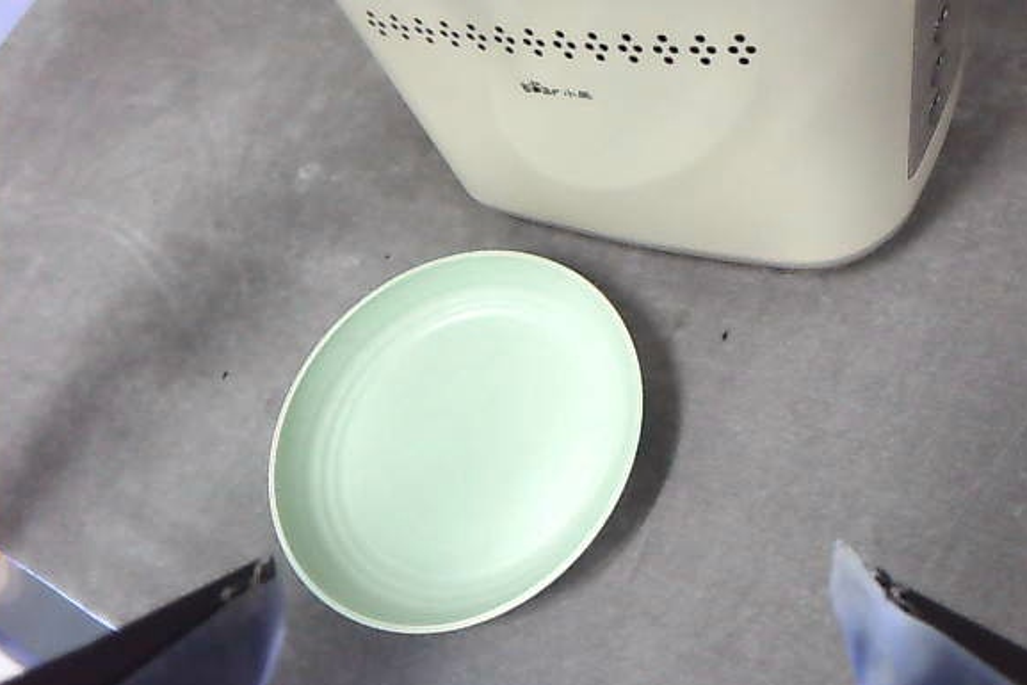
Is the plate's width bigger than 0.4 m? Answer: no
